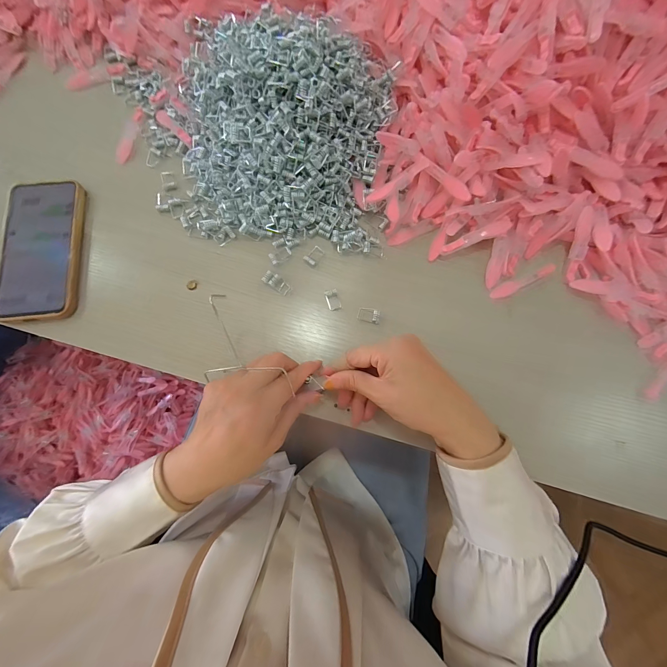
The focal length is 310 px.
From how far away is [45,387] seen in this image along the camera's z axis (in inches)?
30.53

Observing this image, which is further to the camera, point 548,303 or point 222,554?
point 548,303

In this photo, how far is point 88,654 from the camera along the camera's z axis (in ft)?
0.543

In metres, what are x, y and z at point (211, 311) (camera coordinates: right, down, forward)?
(-0.129, -0.023, 0.326)

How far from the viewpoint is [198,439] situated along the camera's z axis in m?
0.254

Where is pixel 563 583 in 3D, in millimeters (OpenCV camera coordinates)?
(168, 183, 226)

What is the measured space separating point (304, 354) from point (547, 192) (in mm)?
319

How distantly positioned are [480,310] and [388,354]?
0.157 metres

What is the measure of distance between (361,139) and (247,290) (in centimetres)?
21.1

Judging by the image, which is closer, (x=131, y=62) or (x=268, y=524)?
(x=268, y=524)

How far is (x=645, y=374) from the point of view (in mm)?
319

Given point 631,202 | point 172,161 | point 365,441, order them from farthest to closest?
1. point 365,441
2. point 172,161
3. point 631,202

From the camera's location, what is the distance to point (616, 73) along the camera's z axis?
307 mm

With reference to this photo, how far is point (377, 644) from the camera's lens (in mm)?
207

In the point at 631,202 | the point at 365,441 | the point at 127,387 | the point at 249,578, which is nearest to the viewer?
the point at 249,578

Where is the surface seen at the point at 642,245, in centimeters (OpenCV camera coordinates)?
(32.1, -9.2, 32.1)

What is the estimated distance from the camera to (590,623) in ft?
0.732

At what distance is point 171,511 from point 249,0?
1.927 ft

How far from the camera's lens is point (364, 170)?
34.5 centimetres

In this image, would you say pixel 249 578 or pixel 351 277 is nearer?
pixel 249 578

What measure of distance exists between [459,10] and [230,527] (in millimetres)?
568

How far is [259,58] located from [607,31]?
34.2 cm

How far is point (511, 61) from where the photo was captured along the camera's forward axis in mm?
322
